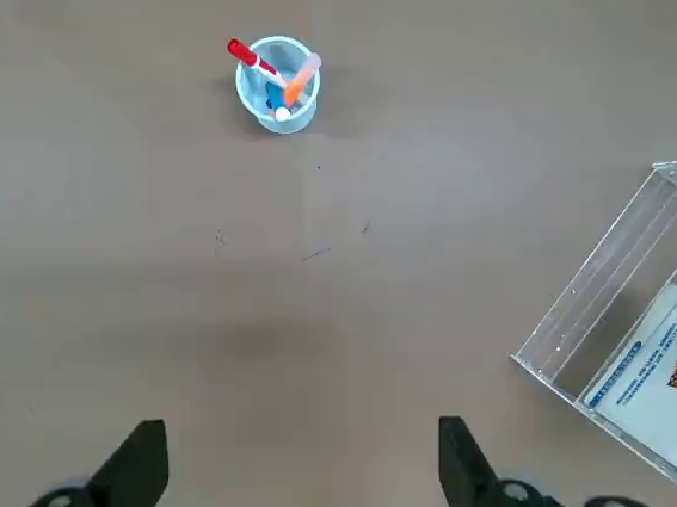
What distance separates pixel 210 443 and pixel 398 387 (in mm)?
270

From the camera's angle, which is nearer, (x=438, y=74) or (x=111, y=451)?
(x=438, y=74)

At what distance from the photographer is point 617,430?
487 mm

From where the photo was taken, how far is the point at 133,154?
600mm

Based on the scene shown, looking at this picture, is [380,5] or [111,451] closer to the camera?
[380,5]

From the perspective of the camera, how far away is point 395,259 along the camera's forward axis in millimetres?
612

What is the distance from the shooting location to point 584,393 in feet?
1.794

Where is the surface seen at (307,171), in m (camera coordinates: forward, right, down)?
(0.602, -0.040, -0.107)

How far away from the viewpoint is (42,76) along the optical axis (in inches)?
23.27

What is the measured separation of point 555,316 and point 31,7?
2.595ft

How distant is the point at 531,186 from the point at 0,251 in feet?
2.329

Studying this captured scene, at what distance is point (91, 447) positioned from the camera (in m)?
0.632

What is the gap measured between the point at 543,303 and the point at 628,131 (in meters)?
0.247

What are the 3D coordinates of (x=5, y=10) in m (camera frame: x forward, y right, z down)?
(0.585, -0.425, -0.311)

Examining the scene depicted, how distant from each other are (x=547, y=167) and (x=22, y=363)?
29.64 inches

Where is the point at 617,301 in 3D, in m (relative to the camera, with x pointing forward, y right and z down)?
(0.617, 0.373, 0.064)

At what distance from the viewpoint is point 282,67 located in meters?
0.552

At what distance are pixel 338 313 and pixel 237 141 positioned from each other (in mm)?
262

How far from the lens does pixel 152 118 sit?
596 mm

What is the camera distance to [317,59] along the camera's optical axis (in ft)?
1.594

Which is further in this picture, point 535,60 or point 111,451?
point 111,451
